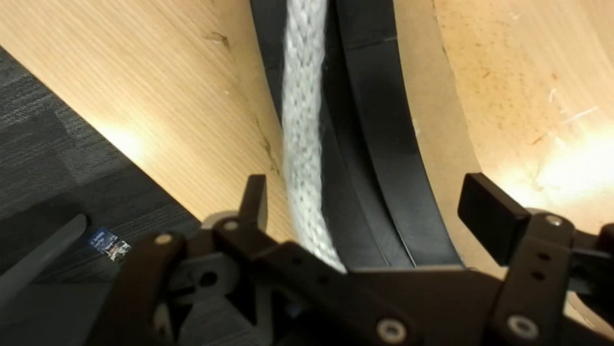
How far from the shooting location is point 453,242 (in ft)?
0.699

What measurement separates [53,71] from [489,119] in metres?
0.299

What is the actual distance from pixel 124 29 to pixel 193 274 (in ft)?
0.611

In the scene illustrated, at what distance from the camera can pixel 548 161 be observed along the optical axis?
268 mm

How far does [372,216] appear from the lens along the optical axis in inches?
7.32

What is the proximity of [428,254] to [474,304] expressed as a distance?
0.376 feet

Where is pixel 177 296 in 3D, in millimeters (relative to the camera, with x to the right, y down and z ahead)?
(-31, 28, 82)

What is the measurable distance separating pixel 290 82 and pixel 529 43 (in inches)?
7.61

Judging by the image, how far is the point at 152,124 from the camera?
0.242m

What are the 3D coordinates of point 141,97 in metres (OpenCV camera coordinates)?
(-0.112, -0.052, 0.236)

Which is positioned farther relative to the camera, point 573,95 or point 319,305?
point 573,95

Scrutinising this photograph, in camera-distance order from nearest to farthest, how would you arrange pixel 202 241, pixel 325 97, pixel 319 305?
pixel 319 305, pixel 202 241, pixel 325 97

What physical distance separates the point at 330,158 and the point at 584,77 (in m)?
0.210

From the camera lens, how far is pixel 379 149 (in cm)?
17.6

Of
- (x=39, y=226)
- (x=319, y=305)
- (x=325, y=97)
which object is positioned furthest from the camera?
(x=39, y=226)

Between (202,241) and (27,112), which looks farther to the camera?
(27,112)

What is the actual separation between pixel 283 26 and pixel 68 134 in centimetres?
119.8

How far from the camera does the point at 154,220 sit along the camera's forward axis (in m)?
1.216

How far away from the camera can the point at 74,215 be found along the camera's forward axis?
119.4 cm

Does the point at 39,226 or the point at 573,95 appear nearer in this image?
the point at 573,95

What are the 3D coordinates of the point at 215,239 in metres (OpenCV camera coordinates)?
(-0.029, 0.020, 0.110)

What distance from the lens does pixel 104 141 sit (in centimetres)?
112.2

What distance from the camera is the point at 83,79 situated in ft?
0.757
